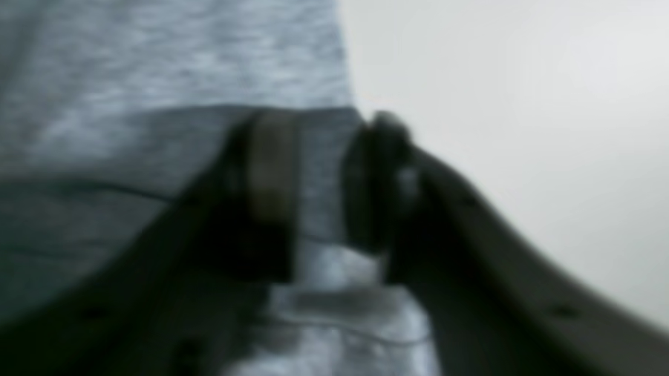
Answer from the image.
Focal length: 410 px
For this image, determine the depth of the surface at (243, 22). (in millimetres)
109 mm.
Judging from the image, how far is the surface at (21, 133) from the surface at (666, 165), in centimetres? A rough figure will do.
18 cm.
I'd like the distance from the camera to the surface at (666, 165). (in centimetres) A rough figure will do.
12 cm.
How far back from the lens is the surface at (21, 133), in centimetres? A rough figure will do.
11 cm.
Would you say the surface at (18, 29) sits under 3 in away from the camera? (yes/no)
No.
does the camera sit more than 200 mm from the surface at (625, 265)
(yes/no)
No.
